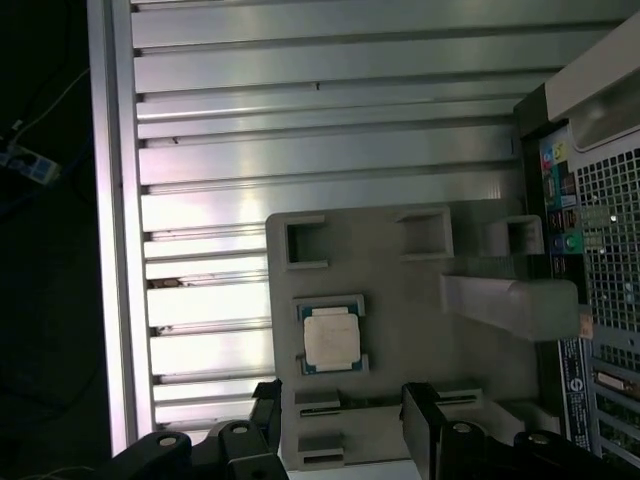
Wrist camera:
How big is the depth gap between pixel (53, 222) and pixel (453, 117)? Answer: 78.9 cm
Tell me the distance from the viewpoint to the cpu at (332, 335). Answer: 31.1 cm
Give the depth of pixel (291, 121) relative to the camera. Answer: 33.9 cm
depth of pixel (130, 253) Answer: 33.1 cm
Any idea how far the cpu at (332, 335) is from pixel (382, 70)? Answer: 23.0 cm
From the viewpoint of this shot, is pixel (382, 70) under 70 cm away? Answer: yep
